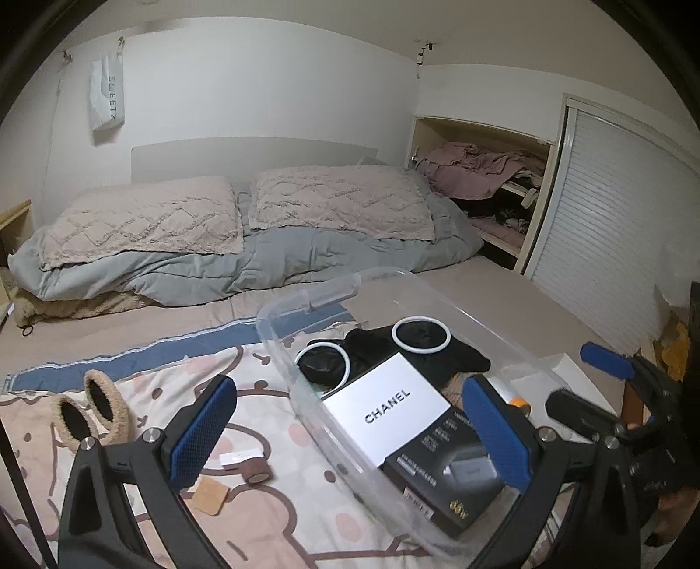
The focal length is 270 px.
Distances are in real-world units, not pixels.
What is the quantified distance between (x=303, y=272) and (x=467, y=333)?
0.535 m

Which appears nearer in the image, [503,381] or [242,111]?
[503,381]

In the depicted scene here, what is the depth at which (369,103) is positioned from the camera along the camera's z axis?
1064 mm

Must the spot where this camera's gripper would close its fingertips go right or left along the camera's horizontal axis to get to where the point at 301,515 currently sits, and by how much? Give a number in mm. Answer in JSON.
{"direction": "left", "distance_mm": 60}

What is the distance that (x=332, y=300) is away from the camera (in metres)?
0.412

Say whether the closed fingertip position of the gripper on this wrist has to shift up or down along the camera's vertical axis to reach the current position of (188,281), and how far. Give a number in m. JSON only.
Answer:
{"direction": "up", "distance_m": 0.085}

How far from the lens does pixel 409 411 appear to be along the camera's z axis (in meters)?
0.249

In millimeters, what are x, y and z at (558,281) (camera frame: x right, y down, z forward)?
(854, -77, 839)

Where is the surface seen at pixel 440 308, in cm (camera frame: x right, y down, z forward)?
(14.2, 1.2, 39.4)

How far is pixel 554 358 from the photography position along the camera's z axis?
546 mm

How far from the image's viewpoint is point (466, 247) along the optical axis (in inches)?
40.42

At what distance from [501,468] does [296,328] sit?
516 mm

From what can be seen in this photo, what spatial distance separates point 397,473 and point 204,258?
66.6cm

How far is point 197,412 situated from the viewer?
78 mm

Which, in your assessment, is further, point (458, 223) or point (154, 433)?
point (458, 223)

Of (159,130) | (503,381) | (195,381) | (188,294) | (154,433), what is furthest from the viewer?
(159,130)

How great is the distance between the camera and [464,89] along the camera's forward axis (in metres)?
0.903

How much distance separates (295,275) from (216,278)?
230mm

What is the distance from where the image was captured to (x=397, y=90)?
107.5 centimetres

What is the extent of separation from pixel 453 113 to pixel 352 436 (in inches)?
55.51

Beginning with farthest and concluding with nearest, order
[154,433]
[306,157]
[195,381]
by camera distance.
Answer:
[306,157] > [195,381] > [154,433]

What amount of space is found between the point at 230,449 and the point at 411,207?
37.09 inches

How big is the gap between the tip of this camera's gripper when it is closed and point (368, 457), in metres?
0.139

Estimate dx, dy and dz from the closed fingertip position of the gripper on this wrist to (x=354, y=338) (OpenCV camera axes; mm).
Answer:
(10, 18, 240)

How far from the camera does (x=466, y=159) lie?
111.5 cm

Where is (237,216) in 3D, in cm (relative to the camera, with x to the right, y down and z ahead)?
(-31.8, -24.3, 70.7)

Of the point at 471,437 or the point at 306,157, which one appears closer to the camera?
the point at 471,437
